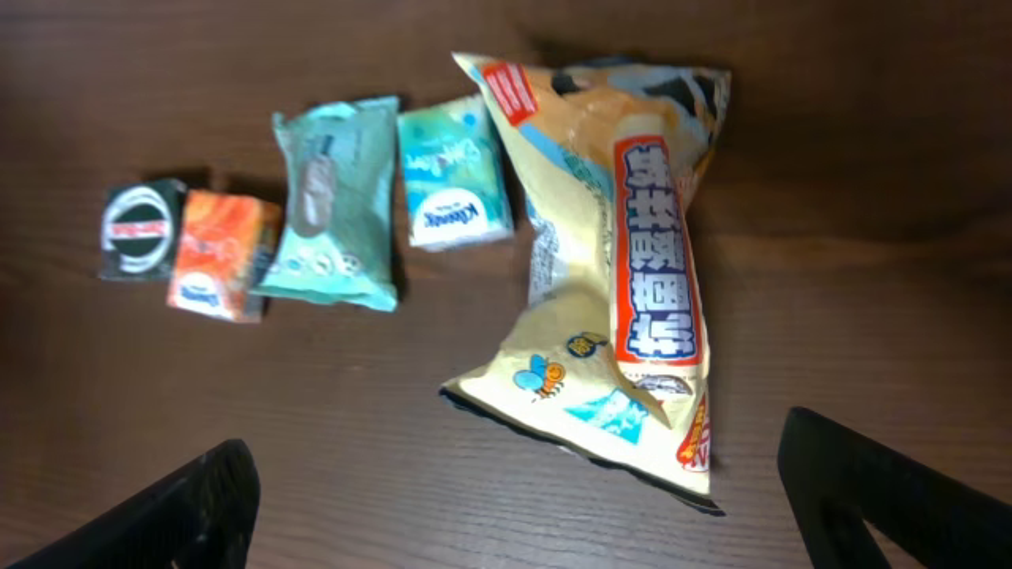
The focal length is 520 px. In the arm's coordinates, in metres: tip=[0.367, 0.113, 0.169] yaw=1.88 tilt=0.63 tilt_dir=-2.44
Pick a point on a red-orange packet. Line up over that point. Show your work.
Red-orange packet: pixel (230, 222)
Where the gripper would land: (572, 415)
Offset right in the image ≈ -0.204 m
Offset up in the image ≈ 0.098 m
Image right, in the arm's axes = (cos(yaw), sin(yaw)) = (cos(1.88), sin(1.88)) = (-0.304, 0.953)
Image up, in the arm's axes = (-sin(yaw), cos(yaw)) = (-0.953, -0.304)
Move = offset right × image right + offset up × image up = -0.204 × (-0.304, 0.953) + 0.098 × (-0.953, -0.304) = (-0.031, -0.224) m
New position = tip + move = (0.367, 0.113) + (-0.031, -0.224) = (0.336, -0.111) m
Length of the move = √((-0.031)² + (-0.224)²) = 0.226 m
Already lined up (within 0.02 m)? 0.226 ≥ 0.02, so no
